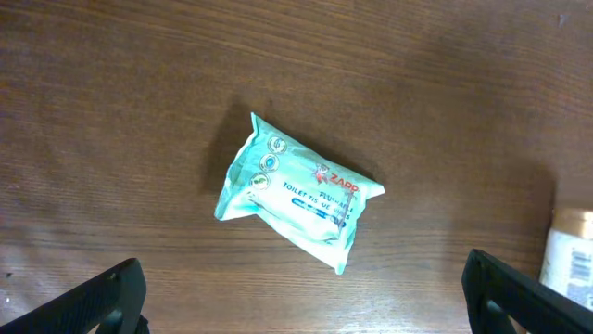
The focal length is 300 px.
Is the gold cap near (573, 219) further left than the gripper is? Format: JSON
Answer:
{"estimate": false}
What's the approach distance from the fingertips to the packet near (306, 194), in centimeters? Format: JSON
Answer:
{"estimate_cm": 12.0}
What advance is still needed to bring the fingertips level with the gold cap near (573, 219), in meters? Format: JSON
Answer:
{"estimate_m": 0.190}
